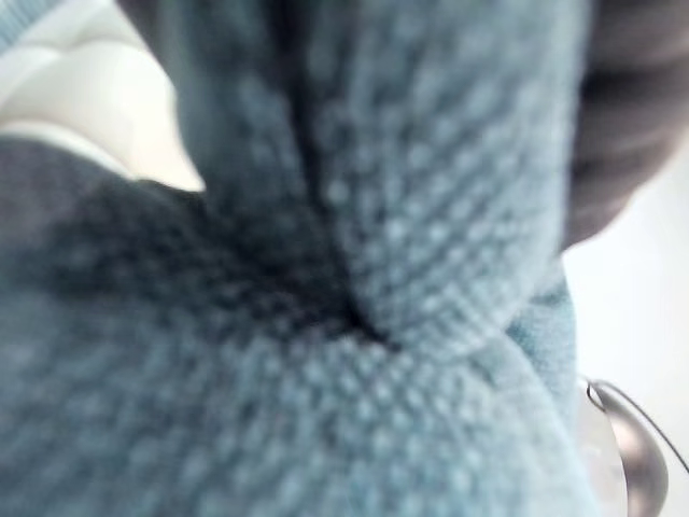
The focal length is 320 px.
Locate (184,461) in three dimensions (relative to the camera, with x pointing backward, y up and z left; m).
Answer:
(-0.039, -0.023, 0.020)

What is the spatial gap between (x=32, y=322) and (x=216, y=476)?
1.20 inches

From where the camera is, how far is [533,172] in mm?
46

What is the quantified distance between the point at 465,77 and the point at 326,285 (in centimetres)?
3.4

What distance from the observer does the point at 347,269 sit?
1.94 inches

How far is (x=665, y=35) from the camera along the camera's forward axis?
42mm

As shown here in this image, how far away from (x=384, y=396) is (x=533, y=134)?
1.67 inches

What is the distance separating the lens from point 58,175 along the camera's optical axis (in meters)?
0.050

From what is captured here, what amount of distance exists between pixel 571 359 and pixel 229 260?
85 millimetres

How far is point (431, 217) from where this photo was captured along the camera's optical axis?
0.045 metres

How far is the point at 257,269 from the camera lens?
53 mm

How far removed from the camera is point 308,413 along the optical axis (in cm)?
4.6

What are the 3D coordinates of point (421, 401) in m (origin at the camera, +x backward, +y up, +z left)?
(-0.052, -0.021, -0.011)

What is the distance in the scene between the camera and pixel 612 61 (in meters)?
0.044

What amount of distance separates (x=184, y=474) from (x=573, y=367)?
8.8 centimetres

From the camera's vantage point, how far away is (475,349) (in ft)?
0.201

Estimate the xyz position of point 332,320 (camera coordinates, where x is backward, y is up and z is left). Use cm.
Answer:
(-5.3, -0.8, 0.3)

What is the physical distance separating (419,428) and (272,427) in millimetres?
22
